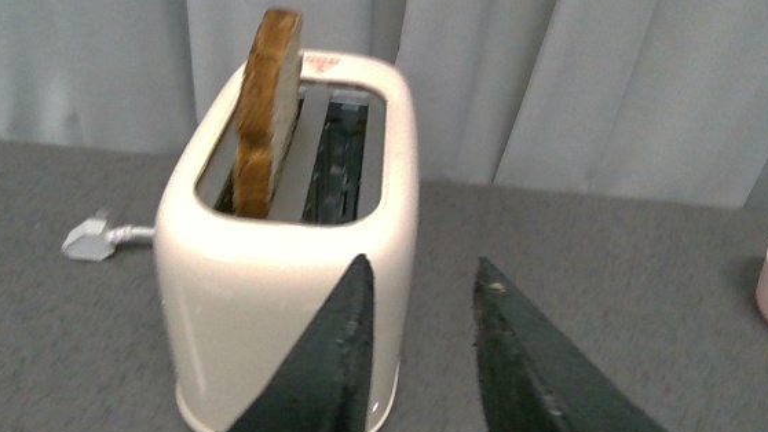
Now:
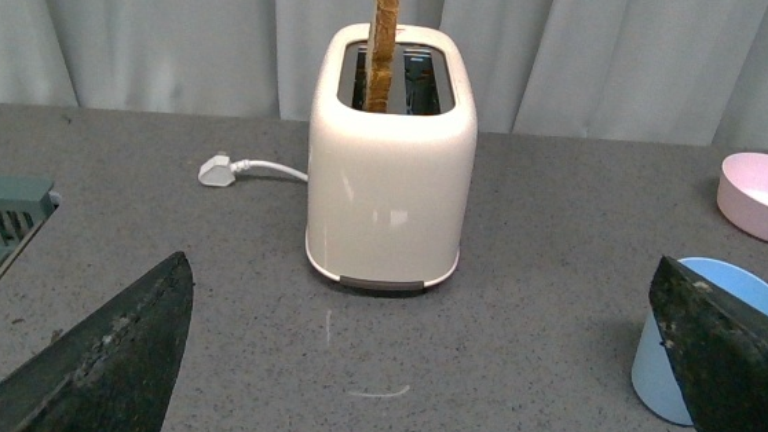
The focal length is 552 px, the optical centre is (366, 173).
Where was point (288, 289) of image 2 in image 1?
out of view
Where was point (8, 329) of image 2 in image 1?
out of view
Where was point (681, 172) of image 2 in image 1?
[707, 247]
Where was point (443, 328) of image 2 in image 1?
out of view
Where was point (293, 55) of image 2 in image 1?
[213, 80]
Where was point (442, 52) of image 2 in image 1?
[383, 100]
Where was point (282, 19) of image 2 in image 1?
[196, 35]
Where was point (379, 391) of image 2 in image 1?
out of view
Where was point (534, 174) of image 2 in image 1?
[516, 247]
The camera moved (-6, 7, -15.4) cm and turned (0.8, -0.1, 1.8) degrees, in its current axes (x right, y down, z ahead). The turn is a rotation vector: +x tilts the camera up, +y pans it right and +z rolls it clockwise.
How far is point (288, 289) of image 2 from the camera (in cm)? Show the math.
Same point in image 1: out of view, so can't triangulate
Depth by eye ≈ 47.9 cm
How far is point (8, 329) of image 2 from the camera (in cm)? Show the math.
Same point in image 1: out of view, so can't triangulate
Depth by eye ≈ 43.1 cm
